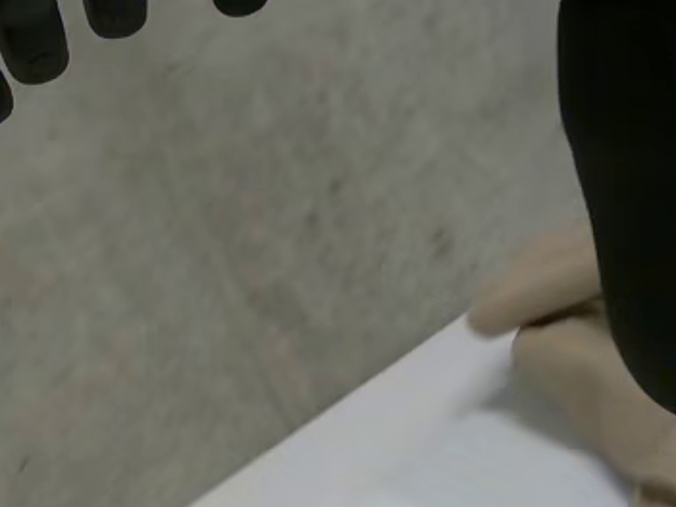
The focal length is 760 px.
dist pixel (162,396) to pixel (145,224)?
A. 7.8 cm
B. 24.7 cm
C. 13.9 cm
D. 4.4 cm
C

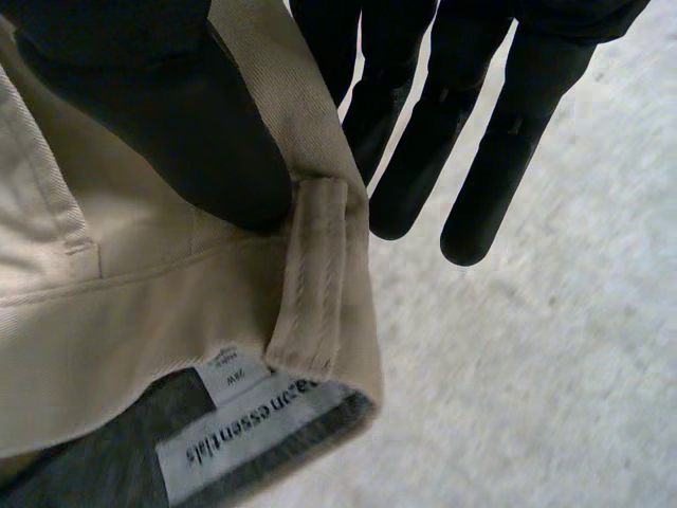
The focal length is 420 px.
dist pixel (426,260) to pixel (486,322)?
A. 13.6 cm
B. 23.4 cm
A

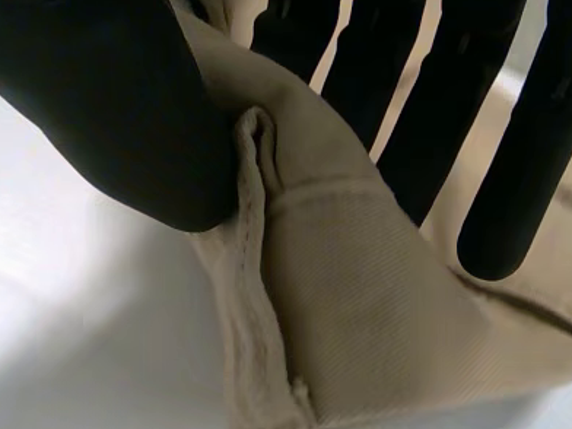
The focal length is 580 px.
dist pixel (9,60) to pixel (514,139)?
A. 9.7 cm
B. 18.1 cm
A

